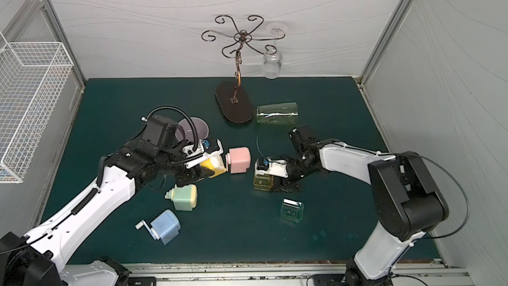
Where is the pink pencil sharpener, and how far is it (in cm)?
(239, 159), 91.4 cm
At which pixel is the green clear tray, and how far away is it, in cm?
(291, 209), 89.1 cm
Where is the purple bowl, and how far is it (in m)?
(183, 127), 1.014 m
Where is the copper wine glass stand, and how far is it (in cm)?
(234, 103), 114.8 cm
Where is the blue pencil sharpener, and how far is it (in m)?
(166, 226), 0.782 m
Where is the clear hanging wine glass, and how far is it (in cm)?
(271, 61), 99.8 cm
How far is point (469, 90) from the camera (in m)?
0.777
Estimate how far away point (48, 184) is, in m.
0.993
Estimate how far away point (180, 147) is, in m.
0.732
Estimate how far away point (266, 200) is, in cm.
92.5
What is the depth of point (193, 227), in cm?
86.2
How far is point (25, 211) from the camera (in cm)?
89.0
